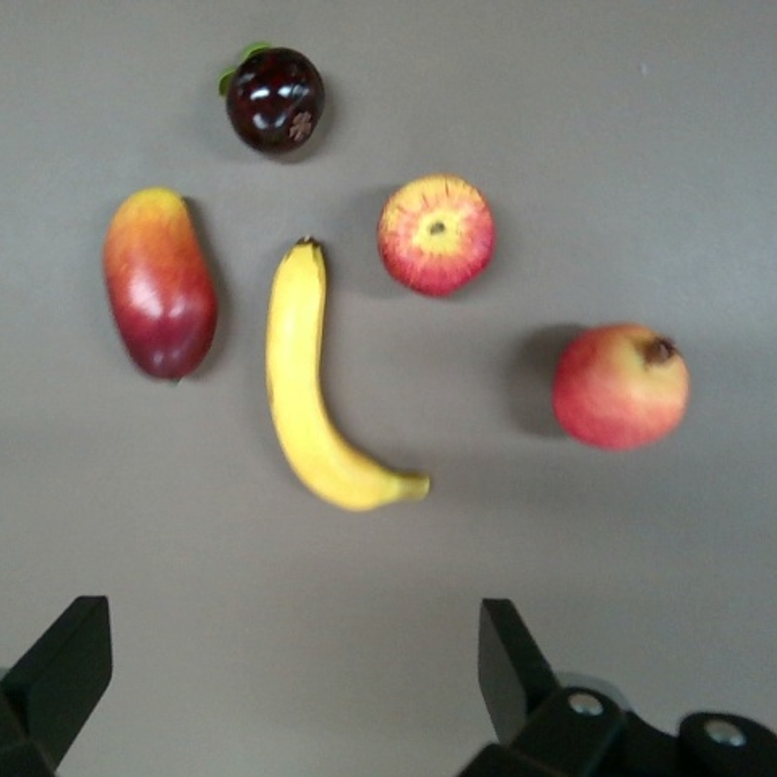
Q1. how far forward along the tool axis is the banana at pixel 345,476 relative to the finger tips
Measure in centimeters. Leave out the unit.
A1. 25.6

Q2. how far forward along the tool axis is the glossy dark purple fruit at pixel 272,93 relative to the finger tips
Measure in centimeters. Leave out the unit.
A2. 22.0

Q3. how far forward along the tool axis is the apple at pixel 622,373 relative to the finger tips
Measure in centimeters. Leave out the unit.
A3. 20.2

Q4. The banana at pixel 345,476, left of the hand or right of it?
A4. right

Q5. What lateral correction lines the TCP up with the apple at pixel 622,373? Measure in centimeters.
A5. 17.6 to the right

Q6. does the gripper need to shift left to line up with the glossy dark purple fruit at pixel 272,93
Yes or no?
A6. yes

